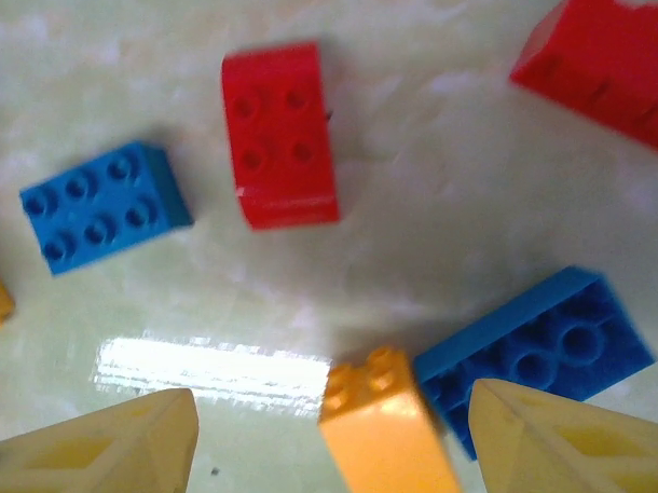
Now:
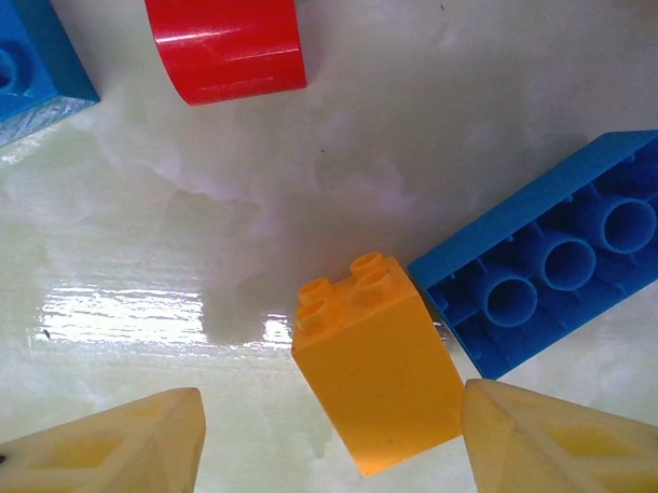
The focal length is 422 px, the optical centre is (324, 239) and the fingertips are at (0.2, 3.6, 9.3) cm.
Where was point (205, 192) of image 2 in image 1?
[262, 293]
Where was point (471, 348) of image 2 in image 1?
[459, 431]
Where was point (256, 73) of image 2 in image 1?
[302, 214]
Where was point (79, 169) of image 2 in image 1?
[173, 272]
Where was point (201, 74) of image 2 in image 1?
[264, 215]
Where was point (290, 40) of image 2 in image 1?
[328, 193]
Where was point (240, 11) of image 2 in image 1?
[294, 176]
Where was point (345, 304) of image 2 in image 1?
[360, 389]
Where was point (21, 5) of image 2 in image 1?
[154, 174]
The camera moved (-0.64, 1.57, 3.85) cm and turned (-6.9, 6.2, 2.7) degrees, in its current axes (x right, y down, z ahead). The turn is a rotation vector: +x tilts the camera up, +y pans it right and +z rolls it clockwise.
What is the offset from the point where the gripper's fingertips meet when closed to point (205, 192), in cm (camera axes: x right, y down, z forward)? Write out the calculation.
Match in image 1: (262, 293)
Lens distortion: small
With the camera's turn undone = (262, 293) rotated by (6.9, -6.2, -2.7) degrees = (217, 246)
Shift in y = 246 - 192 = 54 px
Pixels from centre = 246 - 239 = 7 px
Depth = (focal length * move down - pixels from centre * move ahead) / shift = (422 * 1.57 - 7 * 3.85) / 54 = (662.54 - 26.95) / 54 = 635.59 / 54 = 11.8 cm
Right of the camera = (x - centre x) * depth / focal length = (205 - 324) * 11.8 / 422 = -3.3 cm
Down from the camera = (y - centre y) * depth / focal length = (192 - 239) * 11.8 / 422 = -1.3 cm
From the fingertips = (right, down, depth) - fingertips = (-3.3, -1.3, 11.8) - (0.2, 3.6, 9.3) = (-3.5, -4.9, 2.5) cm
Between the fingers? no
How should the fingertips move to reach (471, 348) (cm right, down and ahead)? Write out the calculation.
Match in image 1: (459, 431)
Lens distortion: small
With the camera's turn undone = (459, 431) rotated by (6.9, -6.2, -2.7) degrees = (412, 363)
Shift in x = 412 - 471 = -59 px
Pixels from centre = 412 - 324 = 88 px
Depth = (focal length * move right - pixels from centre * move ahead) / shift = (422 * (-0.64) - 88 * 3.85) / (-59) = (-270.08 - 338.8) / (-59) = -608.88 / (-59) = 10.3 cm
Right of the camera = (x - centre x) * depth / focal length = (471 - 324) * 10.3 / 422 = 3.6 cm
Down from the camera = (y - centre y) * depth / focal length = (348 - 239) * 10.3 / 422 = 2.7 cm
From the fingertips = (right, down, depth) - fingertips = (3.6, 2.7, 10.3) - (0.2, 3.6, 9.3) = (3.4, -0.9, 1.0) cm
Between the fingers? maybe
